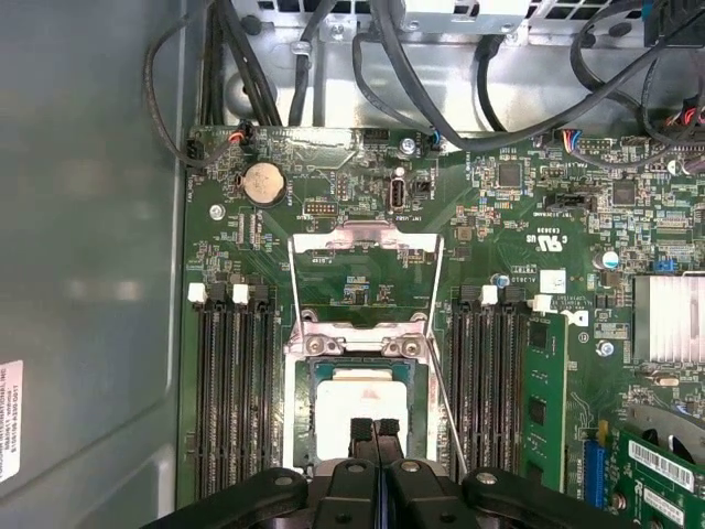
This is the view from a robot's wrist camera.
| straight-line distance pixel (605,297) to pixel (678,36) (cm) | 11.5 |
| straight-line distance the socketed cpu @ (336,406) to pixel (477,442) (cm) | 7.2 |
| straight-line distance pixel (261,268) to pixel (183,373) (cm) | 6.4 |
| straight-line distance pixel (597,88) to pixel (598,500) (cm) | 19.7 |
